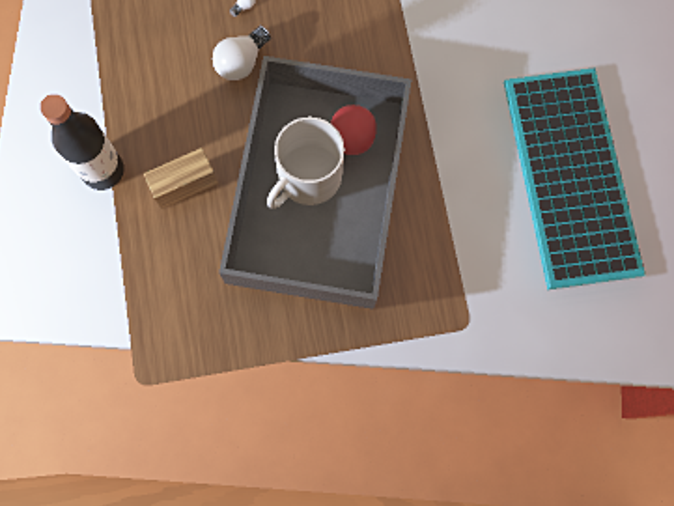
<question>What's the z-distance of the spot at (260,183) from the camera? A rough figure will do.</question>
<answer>1193 mm</answer>
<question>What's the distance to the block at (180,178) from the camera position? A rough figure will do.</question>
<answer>1138 mm</answer>
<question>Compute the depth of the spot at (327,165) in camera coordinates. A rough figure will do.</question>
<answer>1197 mm</answer>
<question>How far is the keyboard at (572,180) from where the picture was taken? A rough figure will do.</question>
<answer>1192 mm</answer>
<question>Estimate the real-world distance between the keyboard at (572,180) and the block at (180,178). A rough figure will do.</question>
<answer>528 mm</answer>
